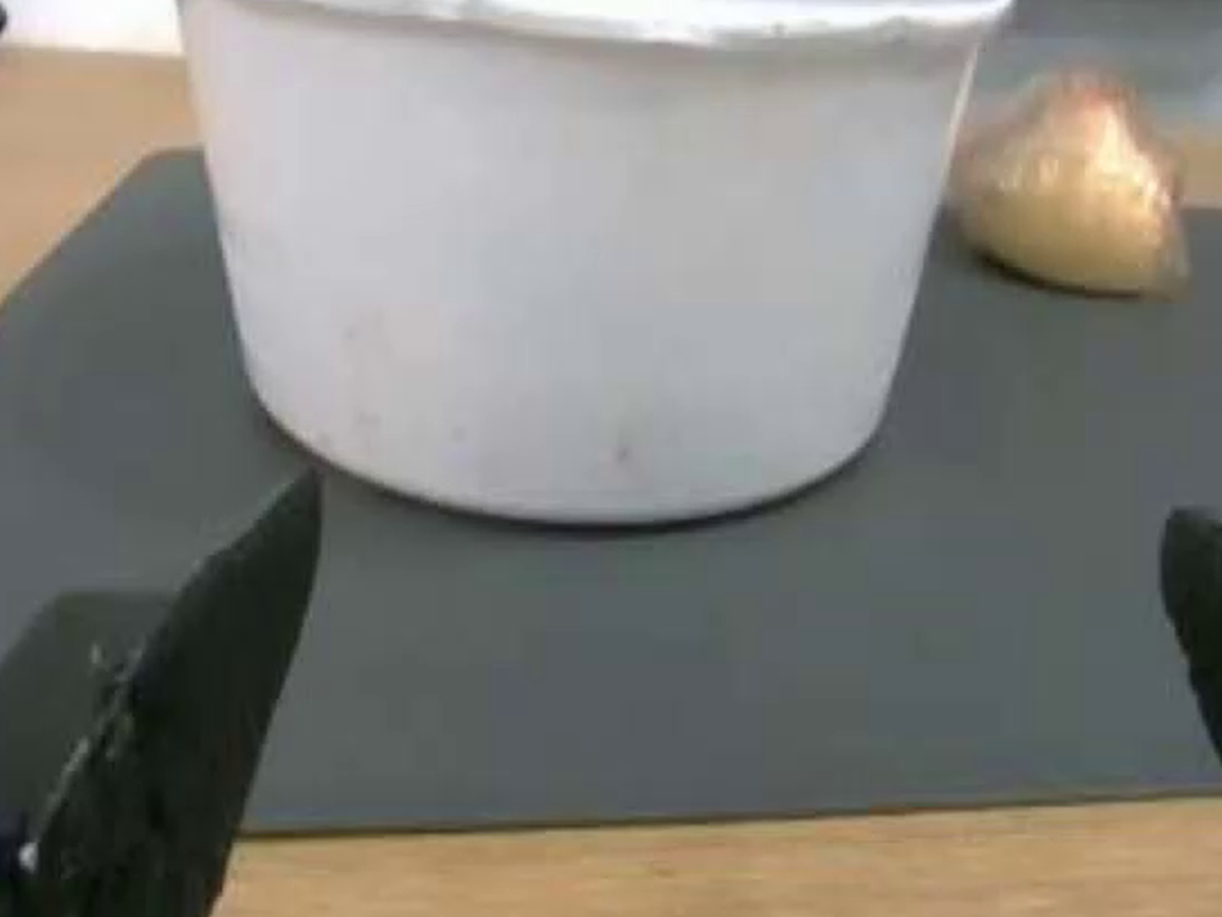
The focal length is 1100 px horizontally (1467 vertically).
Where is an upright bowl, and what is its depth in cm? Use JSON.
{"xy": [562, 212], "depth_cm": 23.3}
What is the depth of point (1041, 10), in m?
3.047
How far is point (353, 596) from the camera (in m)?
0.246
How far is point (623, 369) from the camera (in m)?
0.256
